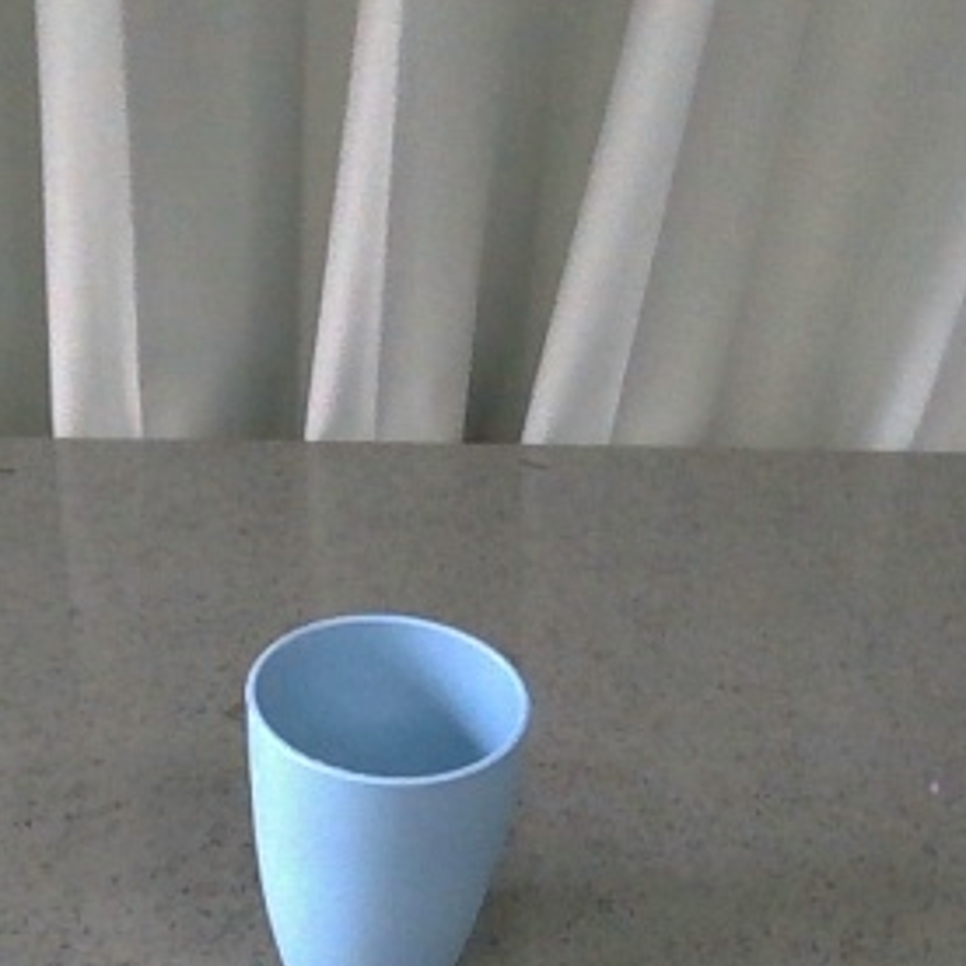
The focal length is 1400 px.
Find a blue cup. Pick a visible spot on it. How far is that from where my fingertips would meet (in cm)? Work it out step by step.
Where the fingertips would meet: pixel (429, 912), depth ≈ 10.2 cm
Blue cup: pixel (386, 806), depth ≈ 35.6 cm
Forward = object depth - fingertip depth = 35.6 - 10.2 = 25.4 cm
Right of the fingertips ≈ 1.2 cm
Down from the fingertips ≈ 2.7 cm
Straight-line distance = sqrt(forward^2 + right^2 + down^2) = sqrt(25.4^2 + 1.2^2 + 2.7^2) = 25.6 cm
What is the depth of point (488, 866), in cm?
38.9
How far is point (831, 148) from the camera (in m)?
0.671
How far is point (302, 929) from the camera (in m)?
0.398
